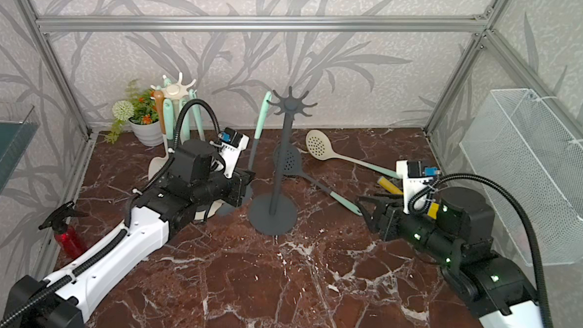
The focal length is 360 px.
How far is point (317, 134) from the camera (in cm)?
116.8
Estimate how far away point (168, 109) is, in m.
0.73
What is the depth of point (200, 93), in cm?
116.8
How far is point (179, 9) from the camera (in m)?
0.95
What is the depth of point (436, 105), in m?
1.19
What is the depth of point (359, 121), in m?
1.26
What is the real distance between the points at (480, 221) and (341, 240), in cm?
50.1
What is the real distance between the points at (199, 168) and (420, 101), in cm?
89.7
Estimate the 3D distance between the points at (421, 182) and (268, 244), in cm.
46.2
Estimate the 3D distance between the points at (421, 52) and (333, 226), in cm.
57.0
